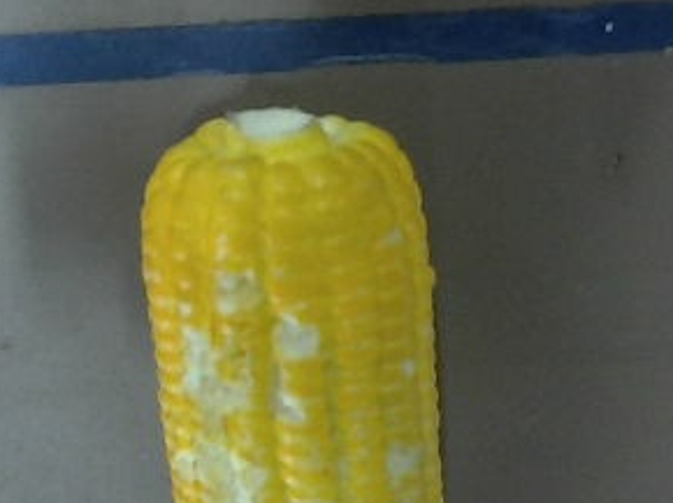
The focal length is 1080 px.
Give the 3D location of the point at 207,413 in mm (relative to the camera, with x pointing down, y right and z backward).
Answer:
(26, -21, -176)

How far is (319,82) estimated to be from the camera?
0.205 metres

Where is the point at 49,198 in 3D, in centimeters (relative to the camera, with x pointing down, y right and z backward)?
(-1.0, -5.6, -20.6)

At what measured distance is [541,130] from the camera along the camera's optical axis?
0.214 metres

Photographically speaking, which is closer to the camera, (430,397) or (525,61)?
(430,397)

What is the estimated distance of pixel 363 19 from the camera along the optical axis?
0.203 meters

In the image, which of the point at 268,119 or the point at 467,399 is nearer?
the point at 268,119

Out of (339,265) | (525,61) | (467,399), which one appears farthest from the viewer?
(467,399)

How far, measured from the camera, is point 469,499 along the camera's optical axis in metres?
0.239

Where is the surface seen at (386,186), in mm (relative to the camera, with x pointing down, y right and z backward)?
(-11, 8, -175)

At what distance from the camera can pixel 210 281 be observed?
0.169 meters

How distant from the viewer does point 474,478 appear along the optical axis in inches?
9.35

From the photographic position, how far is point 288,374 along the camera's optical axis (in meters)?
0.172

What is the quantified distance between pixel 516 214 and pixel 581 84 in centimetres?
2.9

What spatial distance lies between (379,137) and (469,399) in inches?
2.94

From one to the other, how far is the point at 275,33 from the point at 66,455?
98 mm

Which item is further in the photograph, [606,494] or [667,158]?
[606,494]

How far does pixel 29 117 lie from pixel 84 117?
0.035 ft

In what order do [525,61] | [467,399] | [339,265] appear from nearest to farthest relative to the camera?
1. [339,265]
2. [525,61]
3. [467,399]

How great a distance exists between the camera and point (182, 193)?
0.570 ft

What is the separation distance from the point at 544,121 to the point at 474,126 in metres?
0.014

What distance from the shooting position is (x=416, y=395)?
0.182 m
